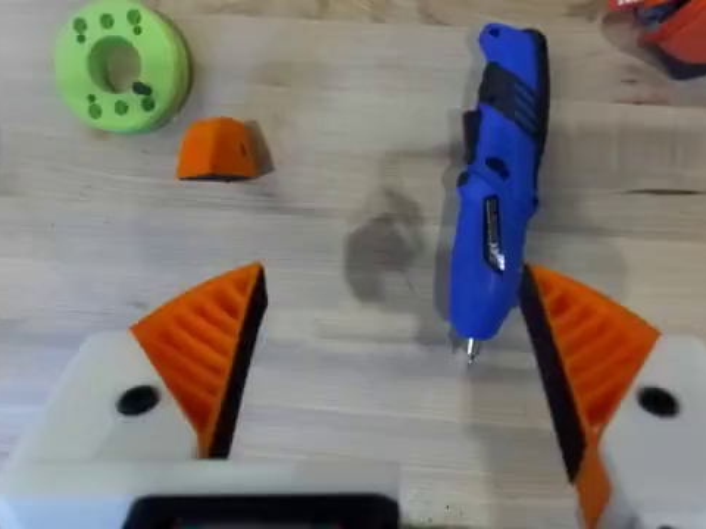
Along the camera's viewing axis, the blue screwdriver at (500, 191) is 13 in out.
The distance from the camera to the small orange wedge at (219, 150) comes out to 13 in.
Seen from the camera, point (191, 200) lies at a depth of 16 in.
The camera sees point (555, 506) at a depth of 16 in.
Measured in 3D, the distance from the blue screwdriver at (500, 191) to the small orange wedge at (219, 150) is 7 in.
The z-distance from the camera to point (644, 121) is 14 in.
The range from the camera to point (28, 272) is 17 in.
